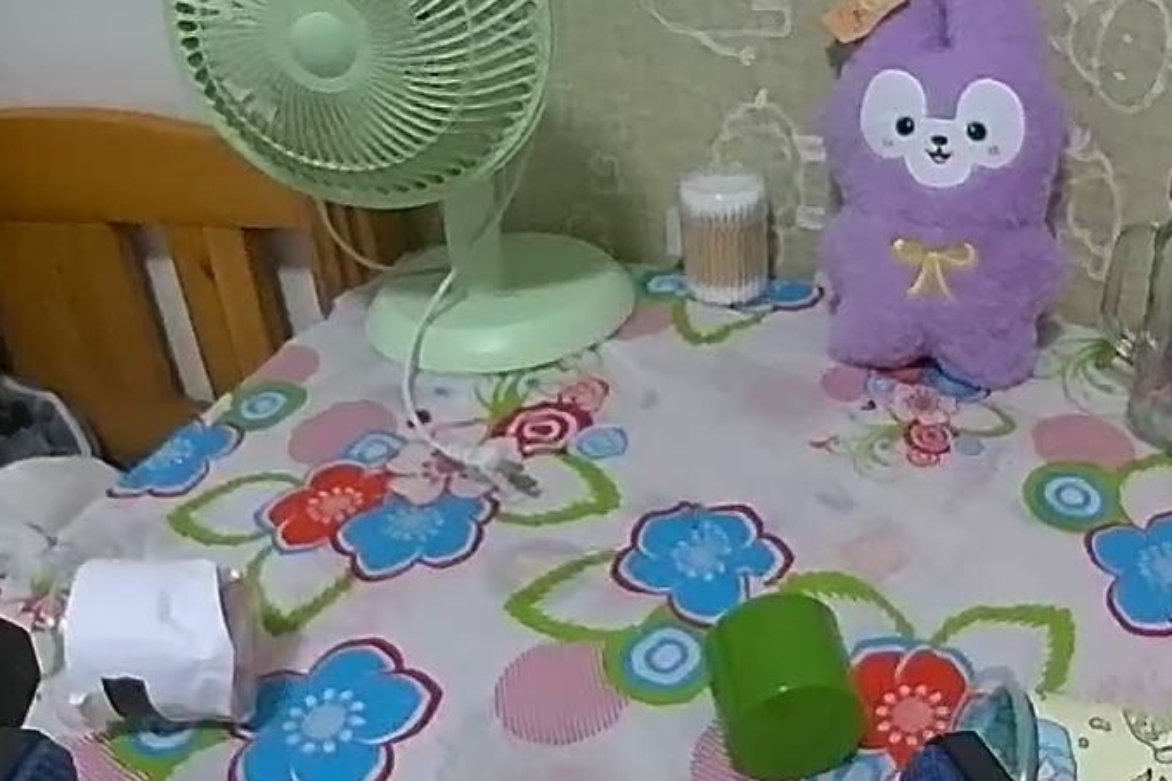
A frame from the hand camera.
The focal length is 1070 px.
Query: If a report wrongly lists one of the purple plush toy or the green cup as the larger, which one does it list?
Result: the green cup
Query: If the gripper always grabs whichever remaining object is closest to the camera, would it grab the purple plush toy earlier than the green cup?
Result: no
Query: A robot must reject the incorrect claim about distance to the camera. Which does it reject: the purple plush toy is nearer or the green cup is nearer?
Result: the purple plush toy is nearer
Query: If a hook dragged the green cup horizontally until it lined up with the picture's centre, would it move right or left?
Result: left
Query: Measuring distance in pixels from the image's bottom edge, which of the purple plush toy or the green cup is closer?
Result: the green cup
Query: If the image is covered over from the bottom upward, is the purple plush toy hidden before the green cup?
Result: no
